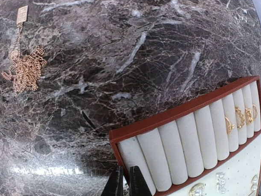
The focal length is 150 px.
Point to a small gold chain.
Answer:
(24, 69)

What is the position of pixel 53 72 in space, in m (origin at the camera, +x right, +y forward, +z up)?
(-0.061, 0.105, 0.020)

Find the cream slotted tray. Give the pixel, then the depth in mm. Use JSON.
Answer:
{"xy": [164, 123], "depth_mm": 98}

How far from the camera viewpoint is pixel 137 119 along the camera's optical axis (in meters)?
0.116

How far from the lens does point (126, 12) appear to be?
0.111 meters

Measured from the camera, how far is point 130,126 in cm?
10.9

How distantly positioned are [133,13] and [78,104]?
0.289 feet

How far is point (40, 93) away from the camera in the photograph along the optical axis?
0.103m

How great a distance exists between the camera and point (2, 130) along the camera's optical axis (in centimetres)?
9.8

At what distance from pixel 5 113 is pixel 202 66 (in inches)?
7.33

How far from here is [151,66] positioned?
116 millimetres

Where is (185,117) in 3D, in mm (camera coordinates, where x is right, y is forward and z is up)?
(39, 100, -14)

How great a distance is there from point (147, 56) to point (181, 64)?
1.22 inches

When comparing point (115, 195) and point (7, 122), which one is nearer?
point (115, 195)

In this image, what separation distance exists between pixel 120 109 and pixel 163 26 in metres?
0.081

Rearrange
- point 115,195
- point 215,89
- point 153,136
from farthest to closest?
1. point 215,89
2. point 153,136
3. point 115,195

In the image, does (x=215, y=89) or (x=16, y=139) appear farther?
(x=215, y=89)

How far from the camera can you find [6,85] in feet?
0.320

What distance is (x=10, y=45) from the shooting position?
3.78 inches
